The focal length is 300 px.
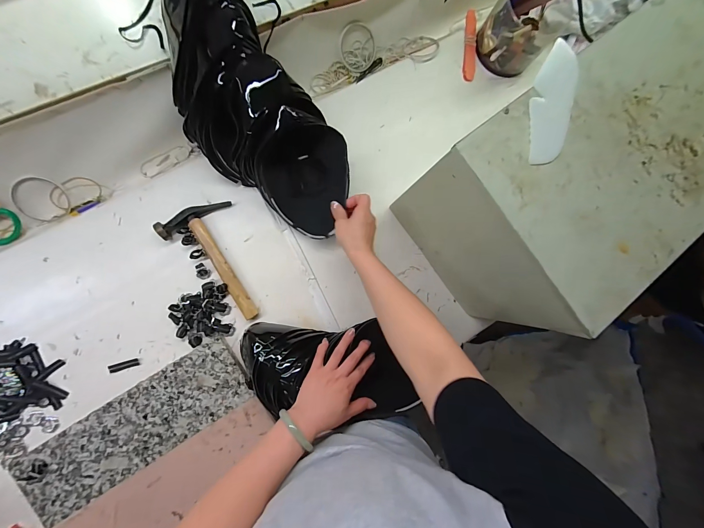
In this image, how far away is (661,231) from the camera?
396 millimetres

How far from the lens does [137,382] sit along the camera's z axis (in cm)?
54.5

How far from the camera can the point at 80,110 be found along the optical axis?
1.655 ft

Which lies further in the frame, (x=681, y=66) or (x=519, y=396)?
(x=519, y=396)

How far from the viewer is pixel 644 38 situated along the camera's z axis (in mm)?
399

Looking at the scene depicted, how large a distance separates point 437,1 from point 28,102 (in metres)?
0.782

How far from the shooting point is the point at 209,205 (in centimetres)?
57.9

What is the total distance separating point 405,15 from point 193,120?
503mm

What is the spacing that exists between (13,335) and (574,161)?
92.4cm

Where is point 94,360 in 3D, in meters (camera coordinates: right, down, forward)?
(-0.463, 0.173, 0.537)

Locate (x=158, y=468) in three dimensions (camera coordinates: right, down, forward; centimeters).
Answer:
(-33.7, 35.8, 52.3)

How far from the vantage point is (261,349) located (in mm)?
495

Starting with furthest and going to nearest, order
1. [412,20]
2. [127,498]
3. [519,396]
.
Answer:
1. [519,396]
2. [412,20]
3. [127,498]

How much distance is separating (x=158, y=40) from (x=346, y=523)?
71.9 cm

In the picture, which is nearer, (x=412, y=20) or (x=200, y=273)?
(x=200, y=273)

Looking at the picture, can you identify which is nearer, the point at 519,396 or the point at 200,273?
the point at 200,273

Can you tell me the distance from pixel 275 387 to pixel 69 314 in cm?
39.5

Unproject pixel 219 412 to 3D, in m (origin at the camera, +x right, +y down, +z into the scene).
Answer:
(-0.240, 0.268, 0.540)

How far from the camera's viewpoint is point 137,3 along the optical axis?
495 mm

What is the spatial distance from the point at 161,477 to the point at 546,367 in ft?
5.111

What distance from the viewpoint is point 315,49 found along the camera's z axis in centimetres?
61.4

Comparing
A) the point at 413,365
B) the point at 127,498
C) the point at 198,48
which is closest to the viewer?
the point at 413,365

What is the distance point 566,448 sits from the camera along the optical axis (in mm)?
1410
